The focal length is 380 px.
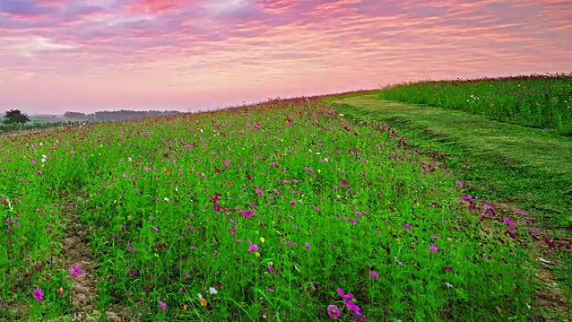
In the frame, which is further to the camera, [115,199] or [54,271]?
[115,199]

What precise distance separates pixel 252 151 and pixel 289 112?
297 inches

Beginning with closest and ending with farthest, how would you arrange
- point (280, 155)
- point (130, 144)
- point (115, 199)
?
point (115, 199) < point (280, 155) < point (130, 144)

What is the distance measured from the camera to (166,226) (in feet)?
16.0

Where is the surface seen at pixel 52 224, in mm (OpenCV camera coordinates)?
(-2901, 791, 4775)

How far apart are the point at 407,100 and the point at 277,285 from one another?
1657 cm

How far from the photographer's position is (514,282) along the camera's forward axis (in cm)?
373

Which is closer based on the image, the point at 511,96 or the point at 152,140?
the point at 152,140

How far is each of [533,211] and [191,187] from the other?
5.17 meters

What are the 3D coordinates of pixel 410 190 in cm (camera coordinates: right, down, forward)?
(210, 50, 651)

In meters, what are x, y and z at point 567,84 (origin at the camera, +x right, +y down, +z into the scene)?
(12.18, -3.29, 16.59)

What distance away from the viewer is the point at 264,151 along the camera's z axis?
8398 mm

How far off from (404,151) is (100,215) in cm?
675

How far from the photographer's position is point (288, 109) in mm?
16779

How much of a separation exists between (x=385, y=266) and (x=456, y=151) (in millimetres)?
6093

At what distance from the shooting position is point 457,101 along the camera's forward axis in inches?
616

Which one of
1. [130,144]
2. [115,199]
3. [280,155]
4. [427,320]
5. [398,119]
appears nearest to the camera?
[427,320]

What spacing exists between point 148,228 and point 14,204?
2146 mm

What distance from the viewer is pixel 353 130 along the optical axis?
35.8 feet

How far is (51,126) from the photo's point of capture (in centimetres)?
2267

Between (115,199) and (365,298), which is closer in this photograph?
(365,298)

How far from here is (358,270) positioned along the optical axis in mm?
4087

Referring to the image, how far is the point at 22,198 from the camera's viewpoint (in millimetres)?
5282
